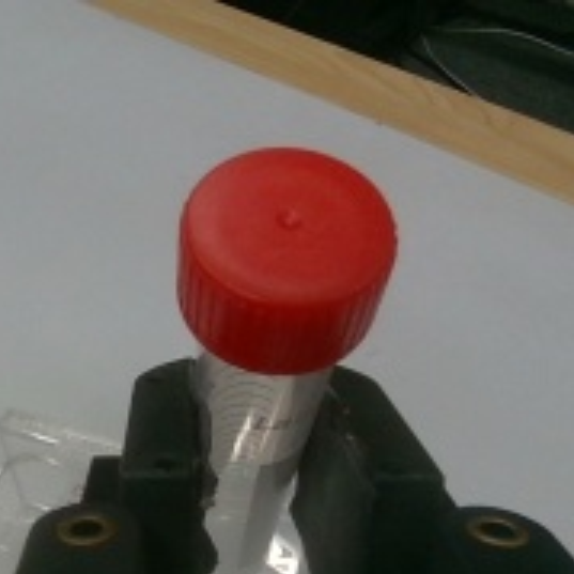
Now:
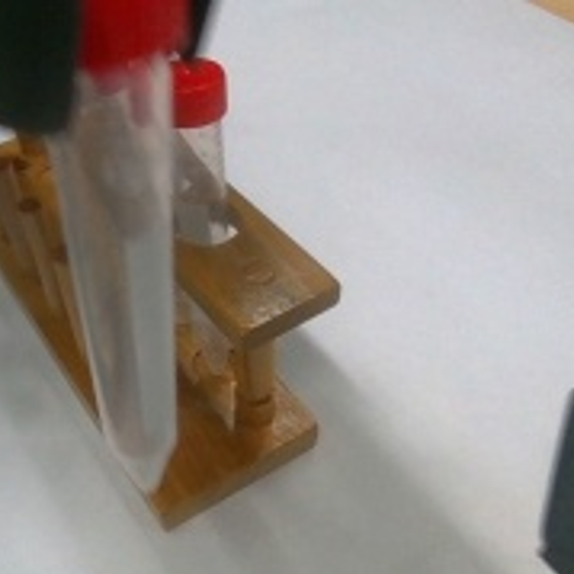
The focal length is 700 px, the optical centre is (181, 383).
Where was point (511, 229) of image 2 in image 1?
[17, 215]
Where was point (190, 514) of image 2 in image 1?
out of view
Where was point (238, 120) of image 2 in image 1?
out of view
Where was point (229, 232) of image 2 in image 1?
out of view
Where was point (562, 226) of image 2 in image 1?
[68, 203]
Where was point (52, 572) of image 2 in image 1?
out of view
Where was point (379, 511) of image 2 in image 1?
out of view
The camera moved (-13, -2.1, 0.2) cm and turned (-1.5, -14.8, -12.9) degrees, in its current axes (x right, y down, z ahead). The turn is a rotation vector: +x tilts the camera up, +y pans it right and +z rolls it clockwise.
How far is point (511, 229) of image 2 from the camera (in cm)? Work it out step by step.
Same point in image 1: (17, 215)
Lens distortion: small
With the camera's turn undone = (17, 215) rotated by (1.5, 14.8, 12.9) degrees = (242, 187)
Disparity in x = 242 − 511 = -269 px
Pixels from centre = 242 − 181 = 61 px
Depth = (focal length × move right − pixels from centre × move ahead) / disparity = (700 × (-13) − 61 × 0.2) / (-269) = (-9100 − 12.2) / (-269) = -9112.2 / (-269) = 33.9 cm
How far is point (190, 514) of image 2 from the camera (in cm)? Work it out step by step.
Same point in image 1: out of view, so can't triangulate
Depth ≈ 24.8 cm
